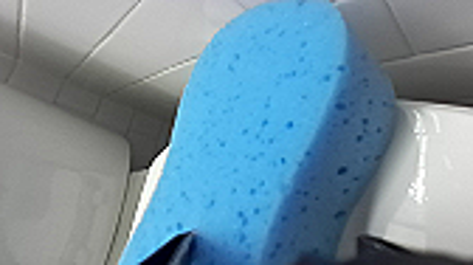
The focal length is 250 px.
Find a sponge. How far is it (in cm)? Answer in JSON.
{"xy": [282, 133], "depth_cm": 9.6}
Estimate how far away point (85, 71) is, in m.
0.444
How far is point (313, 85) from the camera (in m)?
0.093
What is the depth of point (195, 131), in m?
0.137
